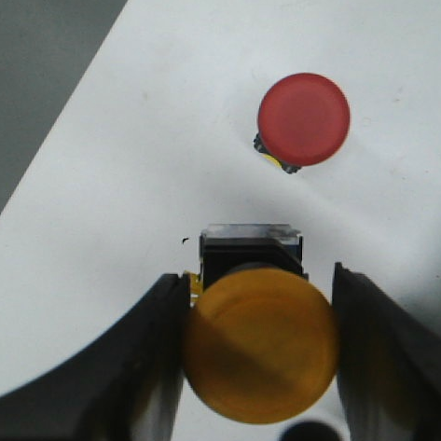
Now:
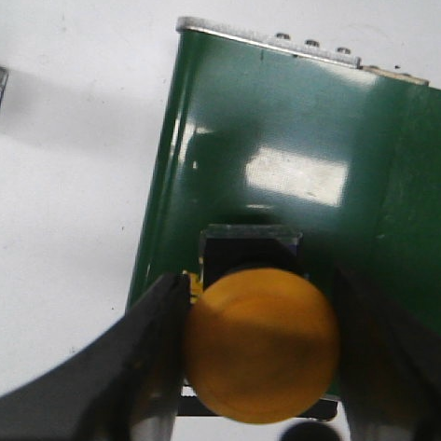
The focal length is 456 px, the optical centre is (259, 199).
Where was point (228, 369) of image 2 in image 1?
moved
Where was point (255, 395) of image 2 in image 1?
moved
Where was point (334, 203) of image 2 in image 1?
out of view
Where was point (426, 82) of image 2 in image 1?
out of view
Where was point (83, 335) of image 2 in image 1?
hidden
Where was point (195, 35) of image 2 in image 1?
out of view
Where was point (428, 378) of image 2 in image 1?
on the gripper
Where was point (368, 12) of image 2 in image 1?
out of view
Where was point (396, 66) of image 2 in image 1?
out of view
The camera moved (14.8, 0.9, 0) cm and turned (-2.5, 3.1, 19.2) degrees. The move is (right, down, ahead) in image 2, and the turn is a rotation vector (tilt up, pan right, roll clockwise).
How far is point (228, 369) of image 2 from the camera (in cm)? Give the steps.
Match in image 1: it moved, so can't triangulate
Depth ≈ 10.7 cm
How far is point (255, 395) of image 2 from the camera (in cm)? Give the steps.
Match in image 1: it moved, so can't triangulate
Depth ≈ 10.8 cm
